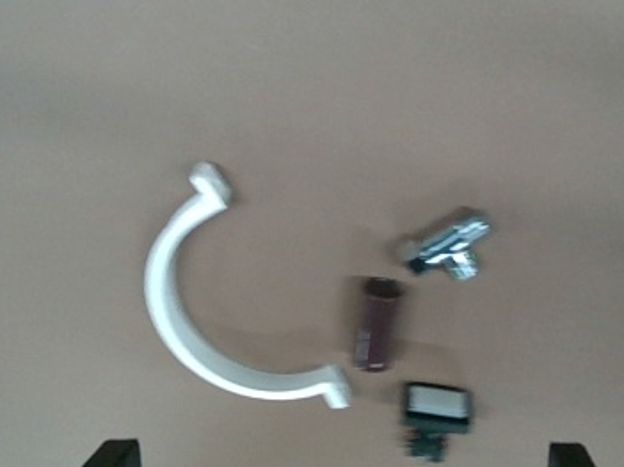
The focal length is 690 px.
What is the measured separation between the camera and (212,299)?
513mm

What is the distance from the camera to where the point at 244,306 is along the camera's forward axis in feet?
1.678

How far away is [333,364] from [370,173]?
154 mm

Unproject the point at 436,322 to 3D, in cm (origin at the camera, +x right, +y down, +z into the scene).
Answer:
(9.1, 6.4, 49.5)

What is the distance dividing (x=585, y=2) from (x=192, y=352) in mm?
357

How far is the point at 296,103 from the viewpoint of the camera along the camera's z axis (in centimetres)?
44.7

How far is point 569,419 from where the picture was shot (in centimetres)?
51.3

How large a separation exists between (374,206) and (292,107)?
0.086 metres

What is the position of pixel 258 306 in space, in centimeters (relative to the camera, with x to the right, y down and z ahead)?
(-3.8, 5.3, 51.0)

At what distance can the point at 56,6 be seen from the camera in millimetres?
444

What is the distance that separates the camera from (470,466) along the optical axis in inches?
21.37

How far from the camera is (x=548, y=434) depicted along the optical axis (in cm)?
52.1

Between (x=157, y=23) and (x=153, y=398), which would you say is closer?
(x=157, y=23)

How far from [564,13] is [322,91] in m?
0.157

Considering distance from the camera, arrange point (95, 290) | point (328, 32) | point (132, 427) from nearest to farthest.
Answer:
1. point (328, 32)
2. point (95, 290)
3. point (132, 427)

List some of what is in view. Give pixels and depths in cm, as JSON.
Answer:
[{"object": "white curved clip", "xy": [189, 318], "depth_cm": 52.2}]

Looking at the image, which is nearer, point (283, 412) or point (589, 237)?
point (589, 237)

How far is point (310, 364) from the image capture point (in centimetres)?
52.3
